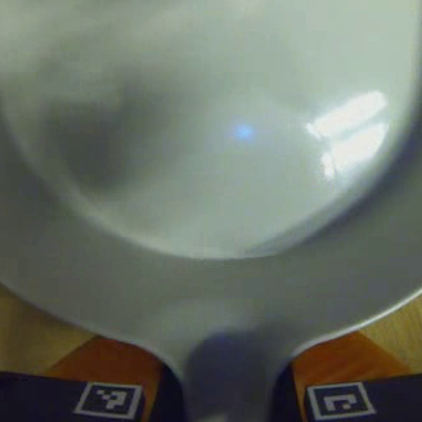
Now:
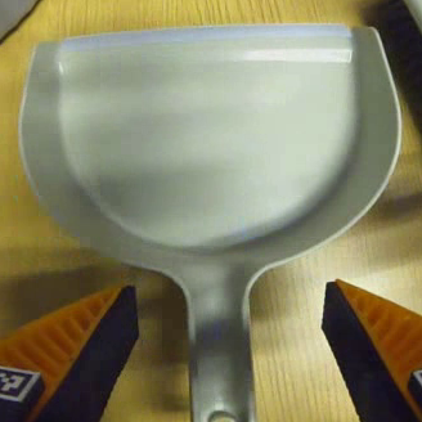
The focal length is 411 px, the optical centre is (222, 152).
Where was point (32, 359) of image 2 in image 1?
on the gripper
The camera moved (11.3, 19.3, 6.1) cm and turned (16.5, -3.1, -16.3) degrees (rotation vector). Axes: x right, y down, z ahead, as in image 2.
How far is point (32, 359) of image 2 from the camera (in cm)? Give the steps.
Match in image 1: it moves with the camera, so can't triangulate
Depth ≈ 9.2 cm
